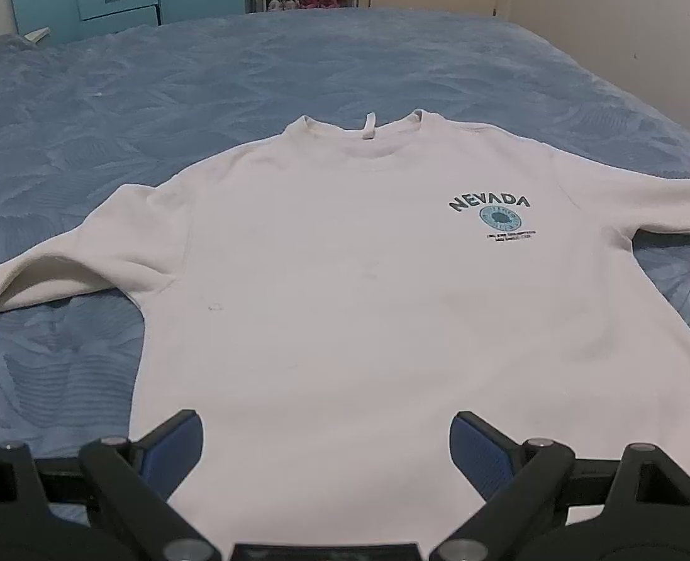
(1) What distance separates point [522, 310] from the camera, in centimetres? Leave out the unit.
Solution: 38.1
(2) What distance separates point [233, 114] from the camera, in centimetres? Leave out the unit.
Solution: 65.2
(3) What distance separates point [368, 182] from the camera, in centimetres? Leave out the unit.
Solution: 51.6
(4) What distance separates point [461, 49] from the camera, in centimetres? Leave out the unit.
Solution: 89.4
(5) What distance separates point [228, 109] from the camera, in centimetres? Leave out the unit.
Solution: 66.5
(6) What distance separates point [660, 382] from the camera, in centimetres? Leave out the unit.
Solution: 31.9
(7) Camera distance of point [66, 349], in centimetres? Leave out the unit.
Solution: 34.4
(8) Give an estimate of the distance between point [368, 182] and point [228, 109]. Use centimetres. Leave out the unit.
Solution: 29.2
